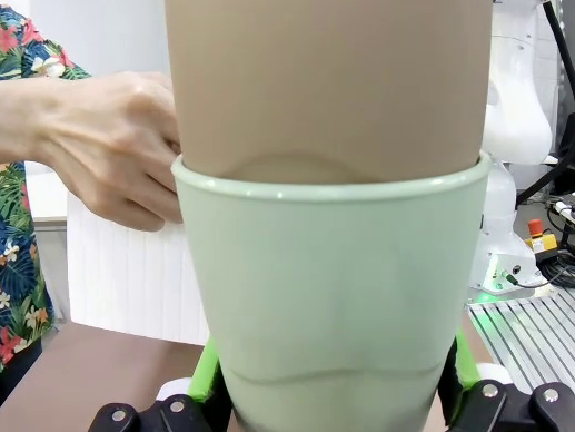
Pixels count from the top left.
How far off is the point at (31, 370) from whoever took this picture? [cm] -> 43.8cm
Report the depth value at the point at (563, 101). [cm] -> 323.3cm
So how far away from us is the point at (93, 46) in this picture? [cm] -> 211.9cm
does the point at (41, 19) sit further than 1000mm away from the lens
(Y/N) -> Y
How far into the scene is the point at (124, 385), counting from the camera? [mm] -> 428mm
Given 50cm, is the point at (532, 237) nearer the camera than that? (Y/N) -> N
